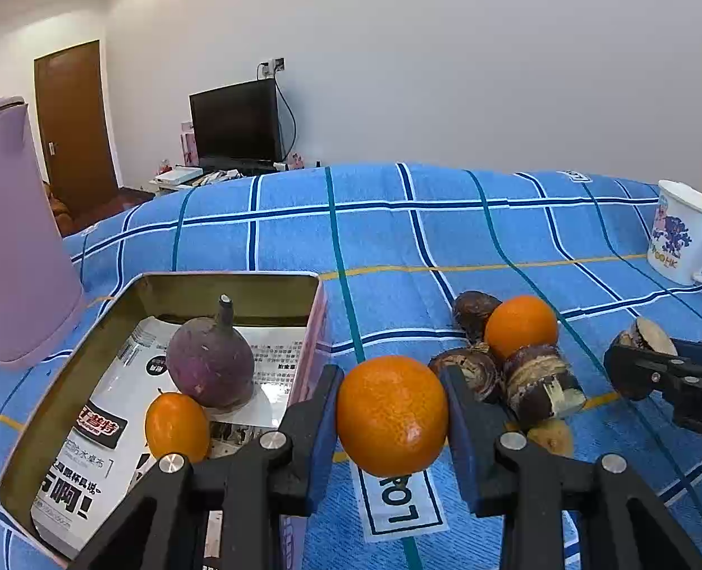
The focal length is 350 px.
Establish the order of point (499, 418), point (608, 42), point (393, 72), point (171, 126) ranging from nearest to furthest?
point (499, 418) < point (608, 42) < point (393, 72) < point (171, 126)

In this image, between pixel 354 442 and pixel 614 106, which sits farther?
pixel 614 106

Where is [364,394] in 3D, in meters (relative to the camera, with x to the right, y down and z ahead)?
(0.003, 0.031, 0.096)

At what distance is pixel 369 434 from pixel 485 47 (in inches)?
53.54

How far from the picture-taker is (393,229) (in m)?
0.320

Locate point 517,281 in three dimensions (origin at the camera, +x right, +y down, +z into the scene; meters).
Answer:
(0.142, -0.003, 0.271)

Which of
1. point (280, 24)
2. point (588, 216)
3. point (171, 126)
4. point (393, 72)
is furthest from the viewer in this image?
point (171, 126)

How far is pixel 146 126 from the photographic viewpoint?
8.406 ft

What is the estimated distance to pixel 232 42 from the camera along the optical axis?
1602 mm

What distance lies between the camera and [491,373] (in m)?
0.163

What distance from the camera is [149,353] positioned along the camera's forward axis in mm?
218

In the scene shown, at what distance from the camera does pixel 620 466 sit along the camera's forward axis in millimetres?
53

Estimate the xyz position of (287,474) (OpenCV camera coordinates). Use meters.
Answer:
(-0.016, 0.044, 0.071)

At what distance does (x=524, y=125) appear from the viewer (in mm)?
1049

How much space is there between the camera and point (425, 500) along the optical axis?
0.132 metres

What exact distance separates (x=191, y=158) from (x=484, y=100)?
1.948 meters

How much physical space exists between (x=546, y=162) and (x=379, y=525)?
130.5 centimetres

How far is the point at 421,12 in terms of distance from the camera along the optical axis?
102.7cm

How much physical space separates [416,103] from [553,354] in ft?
4.439

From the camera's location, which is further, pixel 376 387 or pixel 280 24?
pixel 280 24

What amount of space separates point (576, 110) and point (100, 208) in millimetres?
4445

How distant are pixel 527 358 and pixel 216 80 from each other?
233.0 cm

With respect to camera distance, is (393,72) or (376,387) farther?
(393,72)
